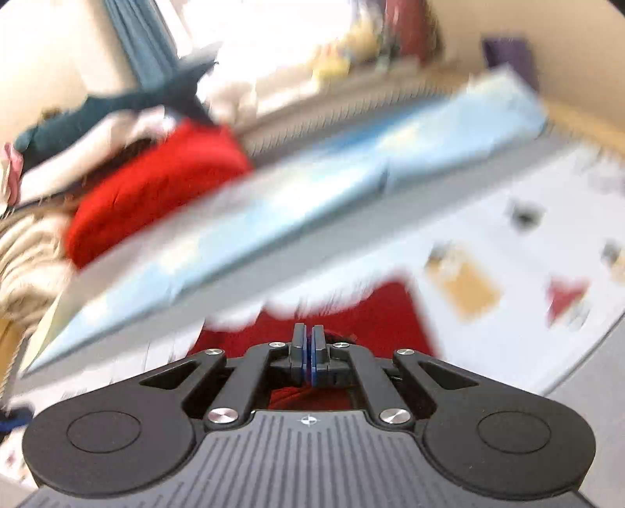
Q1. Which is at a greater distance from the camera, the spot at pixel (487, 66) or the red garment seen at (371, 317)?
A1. the spot at pixel (487, 66)

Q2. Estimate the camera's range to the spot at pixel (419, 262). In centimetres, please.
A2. 39.4 cm

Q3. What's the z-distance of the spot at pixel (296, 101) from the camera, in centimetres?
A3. 103.1 cm

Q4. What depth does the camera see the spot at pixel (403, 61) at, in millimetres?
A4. 1025 mm

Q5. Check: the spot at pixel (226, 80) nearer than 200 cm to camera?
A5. yes

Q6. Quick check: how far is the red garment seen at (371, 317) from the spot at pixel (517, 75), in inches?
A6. 45.3 in

